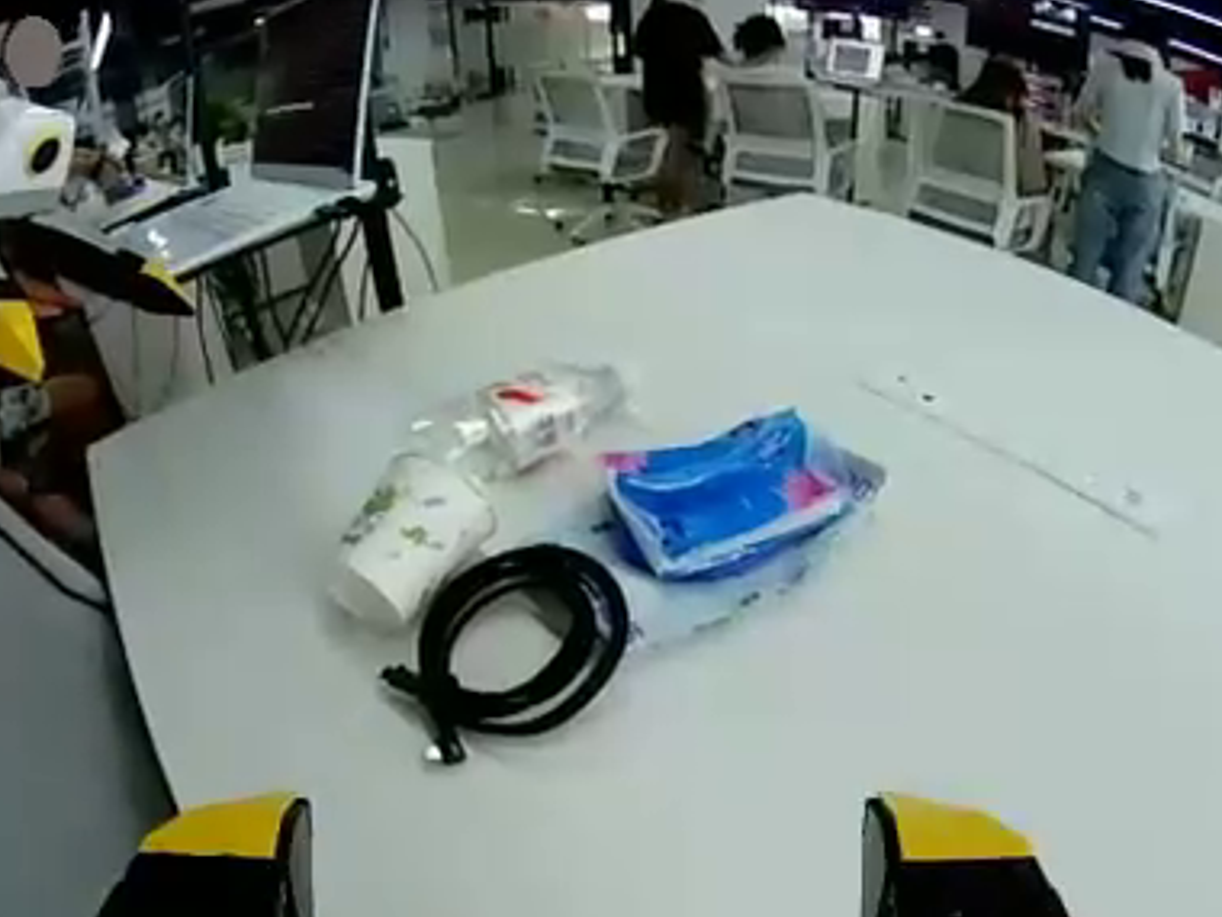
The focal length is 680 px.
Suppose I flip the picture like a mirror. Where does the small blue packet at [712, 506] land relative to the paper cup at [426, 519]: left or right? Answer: left
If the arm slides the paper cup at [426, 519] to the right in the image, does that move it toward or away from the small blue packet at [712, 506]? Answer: toward
